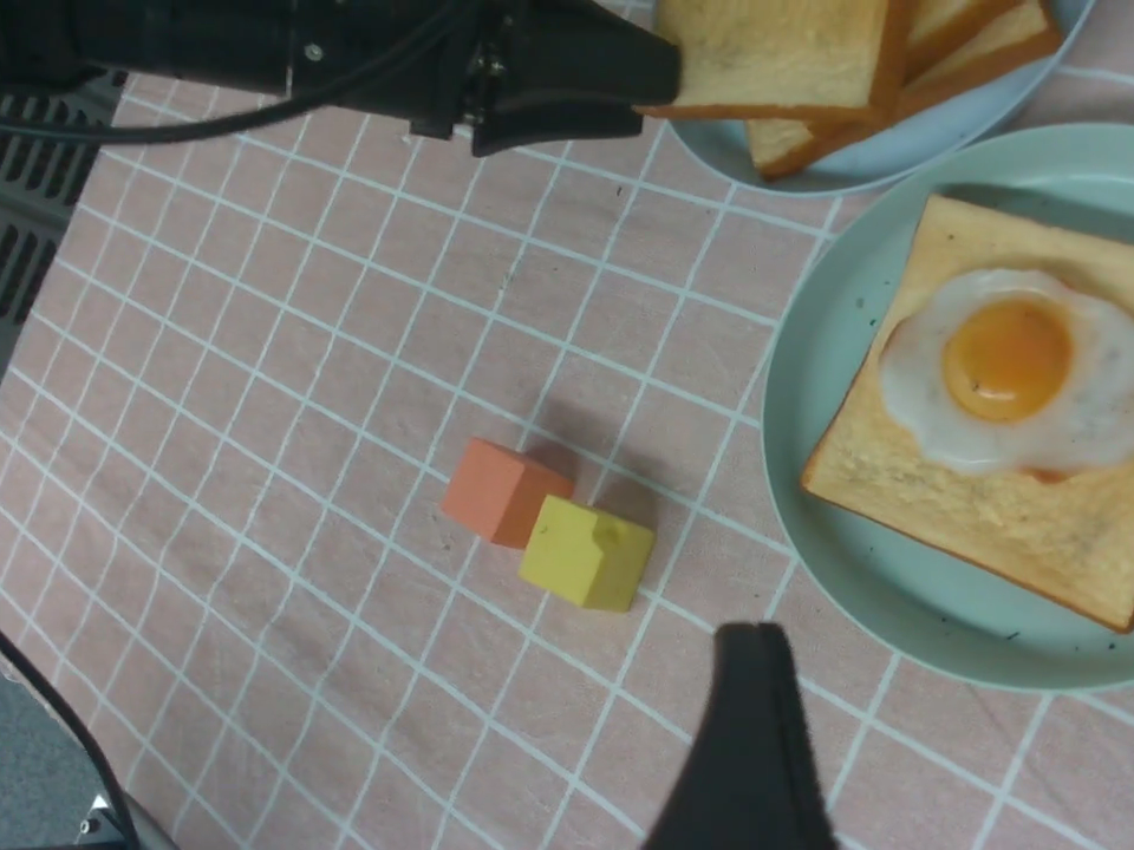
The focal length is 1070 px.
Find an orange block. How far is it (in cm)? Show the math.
Position in the image: (502, 485)
Edges: (485, 537), (526, 457)
Size in pixels = sqrt((526 - 485)^2 + (537 - 457)^2) = 90 px
Physical size: about 3.6 cm
Distance = focal length * physical size / size in pixels = 1070 * 3.6 / 90 = 42.8 cm
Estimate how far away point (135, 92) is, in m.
0.734
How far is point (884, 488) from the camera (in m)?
0.366
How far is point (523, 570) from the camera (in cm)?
42.2
